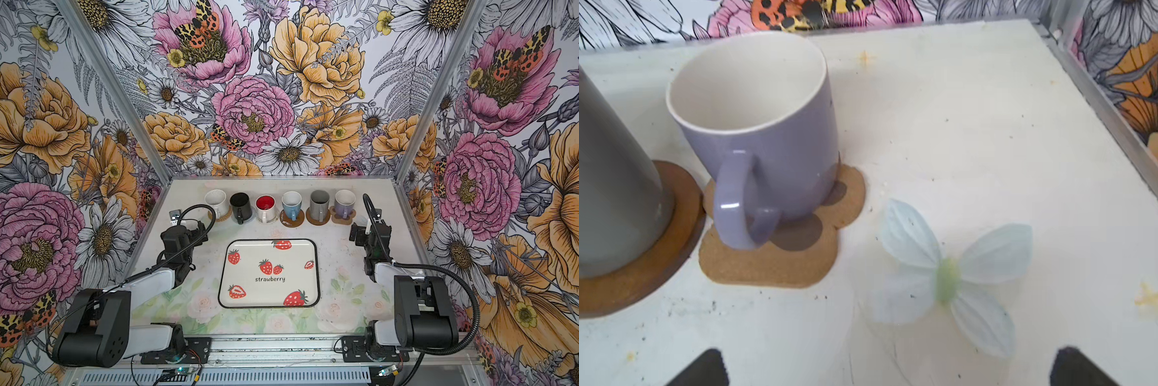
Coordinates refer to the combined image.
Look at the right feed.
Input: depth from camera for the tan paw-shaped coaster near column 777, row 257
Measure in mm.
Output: 218
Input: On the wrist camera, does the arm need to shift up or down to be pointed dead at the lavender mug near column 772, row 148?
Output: up
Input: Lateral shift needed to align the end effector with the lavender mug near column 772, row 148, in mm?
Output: left: 57
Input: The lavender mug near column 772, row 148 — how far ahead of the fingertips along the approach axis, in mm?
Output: 97
